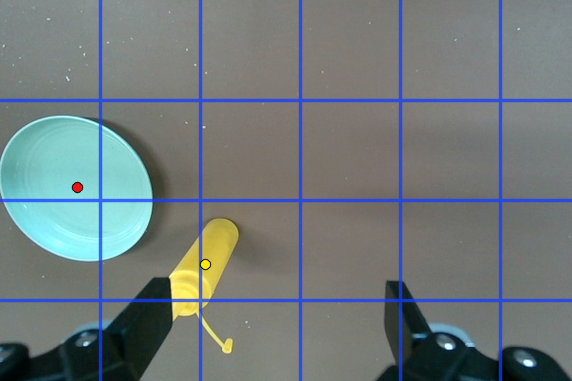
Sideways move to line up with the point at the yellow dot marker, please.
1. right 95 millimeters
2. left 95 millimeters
2
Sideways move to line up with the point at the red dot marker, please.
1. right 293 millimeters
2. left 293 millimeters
2
